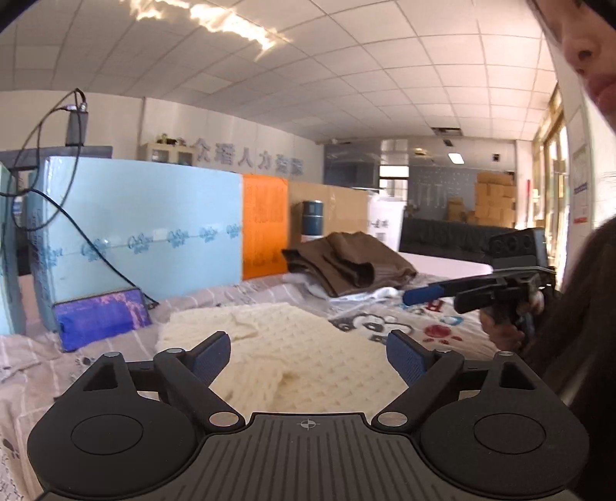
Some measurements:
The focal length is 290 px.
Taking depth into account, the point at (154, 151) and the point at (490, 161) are 19.1ft apart.
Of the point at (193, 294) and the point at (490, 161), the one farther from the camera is the point at (490, 161).
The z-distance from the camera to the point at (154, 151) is 10.8ft.
